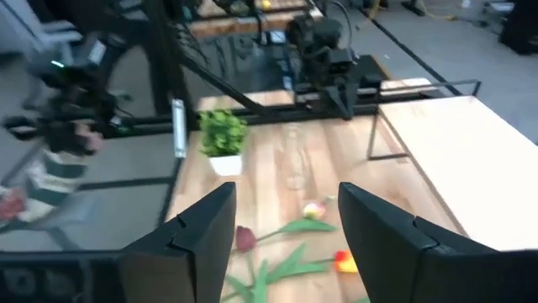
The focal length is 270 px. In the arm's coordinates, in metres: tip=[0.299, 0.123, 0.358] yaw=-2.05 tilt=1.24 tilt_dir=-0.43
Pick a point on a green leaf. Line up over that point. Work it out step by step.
Green leaf: at (261, 286)
Going straight down, the gripper lands: below the image
Offset right in the image ≈ -0.074 m
Offset up in the image ≈ 0.125 m
Image right, in the arm's axes = (cos(yaw), sin(yaw)) = (cos(-2.05), sin(-2.05)) = (-0.461, -0.887)
Image up, in the arm's axes = (-sin(yaw), cos(yaw)) = (0.887, -0.461)
Move = offset right · image right + offset up · image up = -0.074 · (-0.461, -0.887) + 0.125 · (0.887, -0.461) = (0.145, 0.008) m
New position = tip + move = (0.299, 0.123) + (0.145, 0.008) = (0.444, 0.131) m
Distance to move = √(0.145² + 0.008²) = 0.145 m
Lined up before the move (within 0.02 m)? 0.145 ≥ 0.02, so no
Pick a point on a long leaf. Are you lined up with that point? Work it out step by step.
Long leaf: at (277, 273)
Going straight down, the gripper lands: below the image
Offset right in the image ≈ -0.047 m
Offset up in the image ≈ 0.148 m
Image right, in the arm's axes = (cos(yaw), sin(yaw)) = (cos(-2.05), sin(-2.05)) = (-0.461, -0.887)
Image up, in the arm's axes = (-sin(yaw), cos(yaw)) = (0.887, -0.461)
Move = offset right · image right + offset up · image up = -0.047 · (-0.461, -0.887) + 0.148 · (0.887, -0.461) = (0.153, -0.027) m
New position = tip + move = (0.299, 0.123) + (0.153, -0.027) = (0.452, 0.096) m
Distance to move = √(0.153² + (-0.027)²) = 0.155 m
Lined up (within 0.02 m)? 0.155 ≥ 0.02, so no
